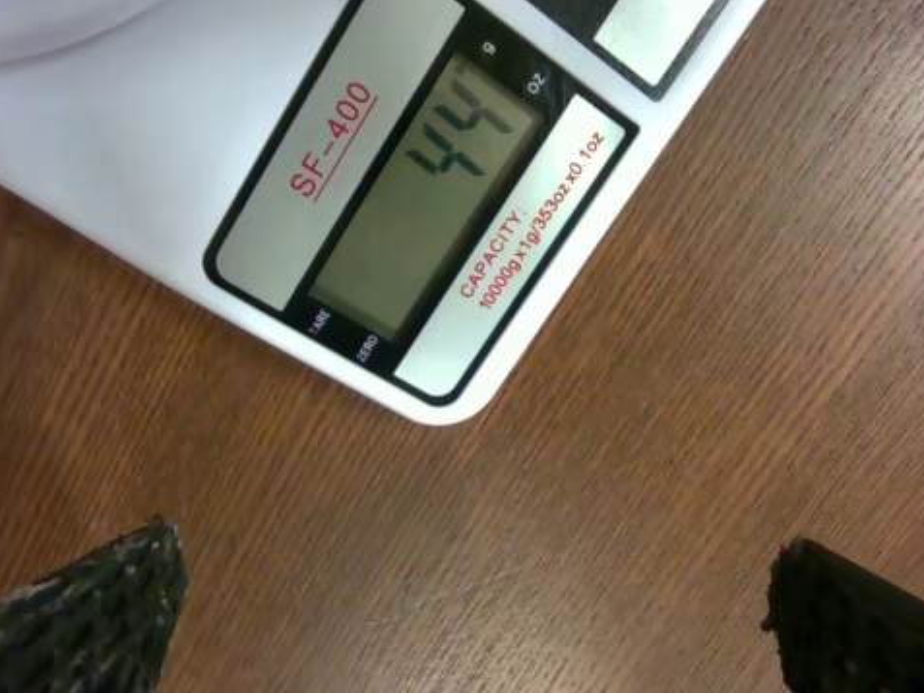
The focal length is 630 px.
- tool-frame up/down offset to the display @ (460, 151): up by 53mm
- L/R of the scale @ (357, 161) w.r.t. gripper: left
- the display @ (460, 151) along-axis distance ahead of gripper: 50mm
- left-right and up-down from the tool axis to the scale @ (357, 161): left by 23mm, up by 52mm
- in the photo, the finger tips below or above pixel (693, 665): above
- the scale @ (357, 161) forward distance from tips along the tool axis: 47mm
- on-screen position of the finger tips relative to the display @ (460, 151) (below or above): below
